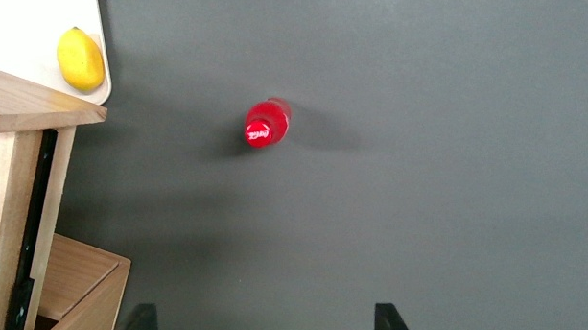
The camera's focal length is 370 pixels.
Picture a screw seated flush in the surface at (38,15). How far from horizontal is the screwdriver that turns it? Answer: 90 degrees
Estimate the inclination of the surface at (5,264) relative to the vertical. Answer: 2 degrees
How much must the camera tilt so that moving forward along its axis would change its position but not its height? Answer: 76 degrees
